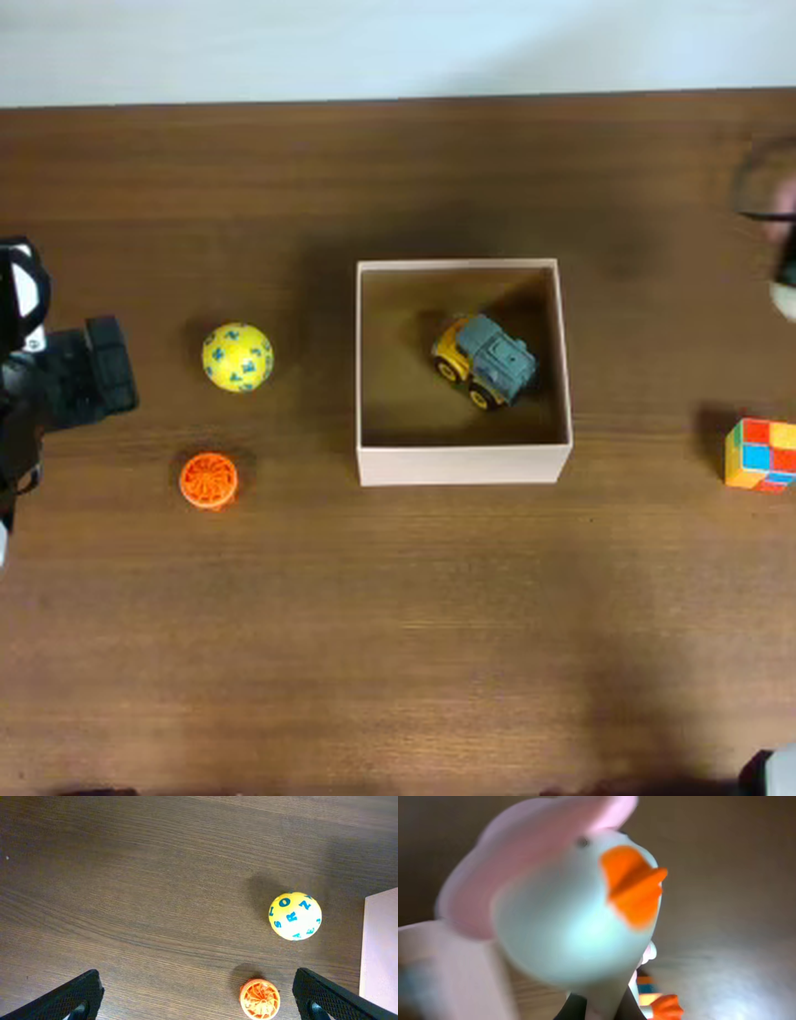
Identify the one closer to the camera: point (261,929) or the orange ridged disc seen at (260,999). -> The orange ridged disc seen at (260,999)
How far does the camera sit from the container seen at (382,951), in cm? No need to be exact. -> 26 centimeters
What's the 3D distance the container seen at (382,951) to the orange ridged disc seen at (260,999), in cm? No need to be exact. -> 17 centimeters
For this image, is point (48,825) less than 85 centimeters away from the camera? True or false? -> True
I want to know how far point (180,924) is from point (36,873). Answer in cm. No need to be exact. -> 26 centimeters
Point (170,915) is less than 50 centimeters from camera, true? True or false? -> True
